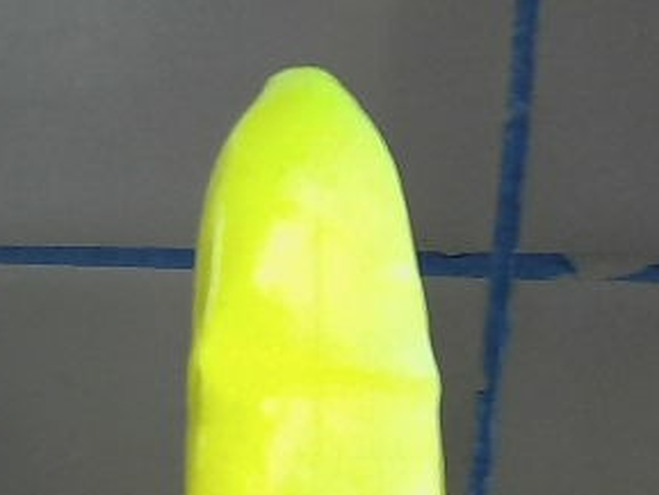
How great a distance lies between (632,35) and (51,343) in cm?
29.7

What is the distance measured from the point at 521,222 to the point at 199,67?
183mm

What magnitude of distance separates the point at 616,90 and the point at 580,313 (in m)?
0.083

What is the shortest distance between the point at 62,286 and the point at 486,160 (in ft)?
0.729

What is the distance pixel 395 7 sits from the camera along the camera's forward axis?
0.463 m

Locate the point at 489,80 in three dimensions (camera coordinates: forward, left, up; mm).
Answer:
(433, -62, 65)

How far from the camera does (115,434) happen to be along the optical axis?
48.2 cm

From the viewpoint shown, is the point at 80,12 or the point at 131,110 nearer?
the point at 131,110

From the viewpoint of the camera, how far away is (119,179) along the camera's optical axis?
0.517m

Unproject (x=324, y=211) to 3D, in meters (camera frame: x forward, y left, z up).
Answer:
(0.146, 0.001, 0.005)

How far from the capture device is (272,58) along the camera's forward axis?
489 mm

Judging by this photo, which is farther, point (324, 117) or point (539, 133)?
point (539, 133)

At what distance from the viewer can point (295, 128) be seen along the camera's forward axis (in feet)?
0.509

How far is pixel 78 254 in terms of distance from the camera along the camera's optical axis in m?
0.519

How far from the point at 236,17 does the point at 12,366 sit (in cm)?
20.7

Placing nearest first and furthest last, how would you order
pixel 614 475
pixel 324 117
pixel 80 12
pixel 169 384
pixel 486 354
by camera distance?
pixel 324 117
pixel 614 475
pixel 486 354
pixel 169 384
pixel 80 12

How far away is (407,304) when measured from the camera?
147mm

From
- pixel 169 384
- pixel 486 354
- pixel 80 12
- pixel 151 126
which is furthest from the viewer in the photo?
pixel 80 12

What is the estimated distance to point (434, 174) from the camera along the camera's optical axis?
0.434 m

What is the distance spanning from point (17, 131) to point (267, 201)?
450 mm

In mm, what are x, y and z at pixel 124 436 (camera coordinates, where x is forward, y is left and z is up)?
(479, 95, -88)

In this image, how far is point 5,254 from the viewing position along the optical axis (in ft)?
1.786

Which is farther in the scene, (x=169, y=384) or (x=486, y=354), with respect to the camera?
(x=169, y=384)
